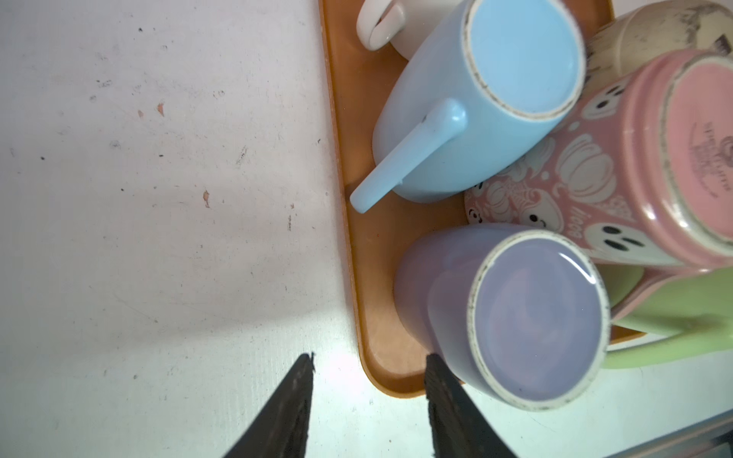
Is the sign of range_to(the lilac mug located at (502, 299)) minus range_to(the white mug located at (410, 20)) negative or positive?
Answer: Negative
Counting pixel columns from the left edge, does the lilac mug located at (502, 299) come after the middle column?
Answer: Yes
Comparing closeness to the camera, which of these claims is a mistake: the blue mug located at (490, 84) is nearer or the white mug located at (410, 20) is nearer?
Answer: The white mug is nearer
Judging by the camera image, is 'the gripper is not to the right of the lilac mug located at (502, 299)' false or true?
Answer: True
